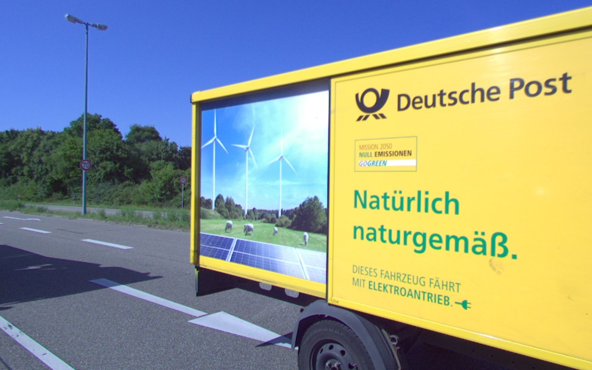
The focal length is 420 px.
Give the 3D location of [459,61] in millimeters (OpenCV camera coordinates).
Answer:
(817, -598, 2101)

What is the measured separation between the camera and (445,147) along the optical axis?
7.16ft

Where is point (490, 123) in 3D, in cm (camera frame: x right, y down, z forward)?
(110, -34, 238)

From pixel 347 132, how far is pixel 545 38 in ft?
3.61

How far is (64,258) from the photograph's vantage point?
924 cm

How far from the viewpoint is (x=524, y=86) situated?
6.17 ft

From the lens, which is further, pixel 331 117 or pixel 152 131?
pixel 152 131

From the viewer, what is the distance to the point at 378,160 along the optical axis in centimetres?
242

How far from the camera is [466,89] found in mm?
2094

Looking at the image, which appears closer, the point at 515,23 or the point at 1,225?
the point at 515,23

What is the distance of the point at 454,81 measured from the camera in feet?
6.94

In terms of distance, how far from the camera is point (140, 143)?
6890cm

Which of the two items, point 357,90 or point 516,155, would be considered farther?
point 357,90

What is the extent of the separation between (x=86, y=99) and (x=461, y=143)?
947 inches

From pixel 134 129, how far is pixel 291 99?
71.6 metres

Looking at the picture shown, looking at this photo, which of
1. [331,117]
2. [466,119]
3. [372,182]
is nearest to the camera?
[466,119]

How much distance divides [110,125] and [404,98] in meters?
63.2

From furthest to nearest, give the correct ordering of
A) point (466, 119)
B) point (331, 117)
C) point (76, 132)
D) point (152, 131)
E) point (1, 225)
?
1. point (152, 131)
2. point (76, 132)
3. point (1, 225)
4. point (331, 117)
5. point (466, 119)

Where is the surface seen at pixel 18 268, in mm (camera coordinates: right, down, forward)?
(-5379, 1578, 8092)

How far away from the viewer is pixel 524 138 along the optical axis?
194 cm

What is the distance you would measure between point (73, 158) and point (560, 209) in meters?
59.0

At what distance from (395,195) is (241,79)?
154 cm

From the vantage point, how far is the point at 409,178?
7.49 ft
